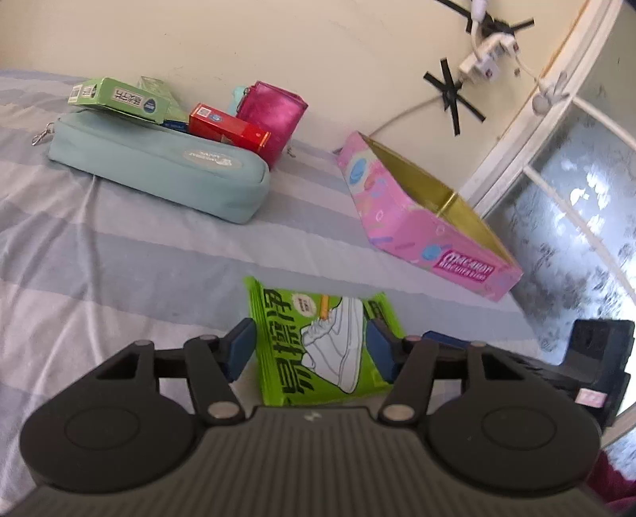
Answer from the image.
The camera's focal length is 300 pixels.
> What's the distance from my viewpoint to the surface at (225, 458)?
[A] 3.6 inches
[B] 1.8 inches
[B] 1.8 inches
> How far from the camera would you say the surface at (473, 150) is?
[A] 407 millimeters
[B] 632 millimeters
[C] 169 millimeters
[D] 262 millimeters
[B] 632 millimeters
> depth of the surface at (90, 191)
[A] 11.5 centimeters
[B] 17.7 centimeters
[B] 17.7 centimeters
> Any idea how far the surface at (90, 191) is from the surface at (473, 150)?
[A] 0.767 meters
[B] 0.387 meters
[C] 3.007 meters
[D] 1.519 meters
[A] 0.767 meters
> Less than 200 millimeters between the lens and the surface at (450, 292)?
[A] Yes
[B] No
[B] No
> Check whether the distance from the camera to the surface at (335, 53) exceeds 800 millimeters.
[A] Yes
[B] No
[B] No
